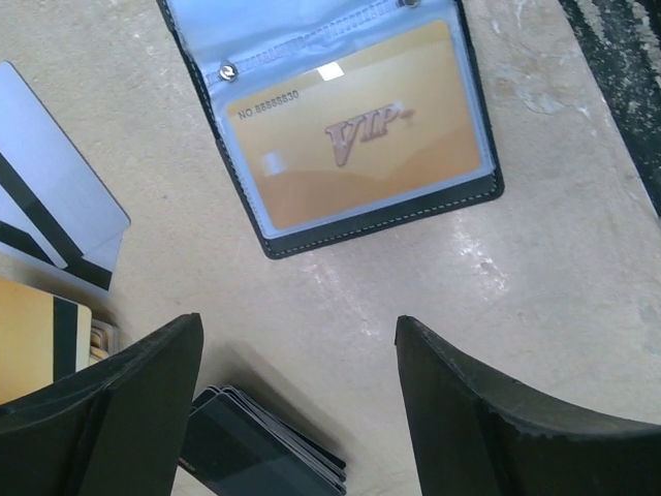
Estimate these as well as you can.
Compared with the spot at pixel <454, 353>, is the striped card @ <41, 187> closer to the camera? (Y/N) N
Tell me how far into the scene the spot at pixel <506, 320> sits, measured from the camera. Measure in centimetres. Looks like 20.2 centimetres.
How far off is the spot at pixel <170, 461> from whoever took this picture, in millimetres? Approximately 113 millimetres.
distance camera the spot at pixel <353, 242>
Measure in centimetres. Roughly 19.7 centimetres.
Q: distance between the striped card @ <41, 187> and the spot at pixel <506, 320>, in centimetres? 22.7 centimetres
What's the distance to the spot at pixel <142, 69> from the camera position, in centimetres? Estimated at 18.0 centimetres.
